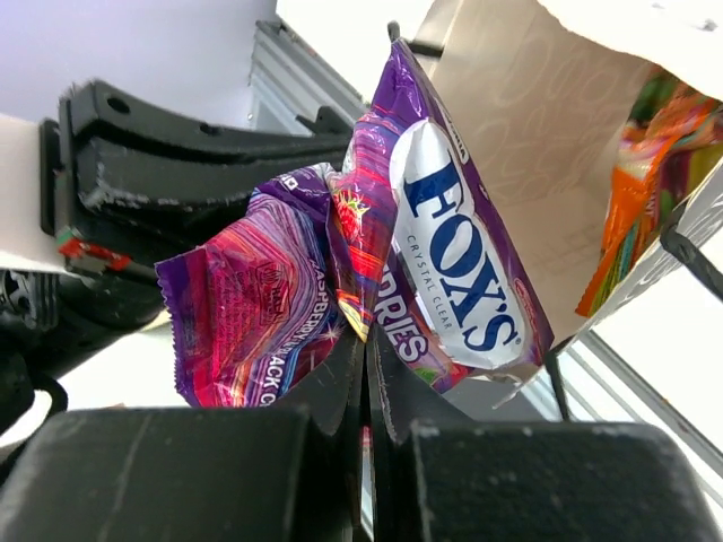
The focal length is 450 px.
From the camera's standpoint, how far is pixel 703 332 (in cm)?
30.4

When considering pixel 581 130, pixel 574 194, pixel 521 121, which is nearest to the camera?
pixel 521 121

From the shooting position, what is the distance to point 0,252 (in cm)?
12.4

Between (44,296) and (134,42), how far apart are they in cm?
52.5

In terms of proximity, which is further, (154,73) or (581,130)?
(154,73)

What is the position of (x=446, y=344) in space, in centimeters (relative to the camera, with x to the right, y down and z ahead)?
(2.4, 2.1, 13.7)

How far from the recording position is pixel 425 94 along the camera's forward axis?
12.8cm

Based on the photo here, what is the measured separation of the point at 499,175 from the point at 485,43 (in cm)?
9.8

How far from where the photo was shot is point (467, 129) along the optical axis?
22.0 centimetres

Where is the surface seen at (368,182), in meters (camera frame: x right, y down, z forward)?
(0.000, -0.027, 0.124)

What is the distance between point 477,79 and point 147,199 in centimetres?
14.6

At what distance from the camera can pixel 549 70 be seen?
0.217 meters

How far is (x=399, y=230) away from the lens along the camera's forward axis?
0.428ft

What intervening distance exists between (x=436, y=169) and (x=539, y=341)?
0.214ft

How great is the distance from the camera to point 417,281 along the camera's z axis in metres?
0.134

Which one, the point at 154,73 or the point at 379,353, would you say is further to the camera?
the point at 154,73

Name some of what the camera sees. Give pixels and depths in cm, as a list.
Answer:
- pink multicolour snack packet (452,260): 13.2 cm

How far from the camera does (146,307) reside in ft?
0.582
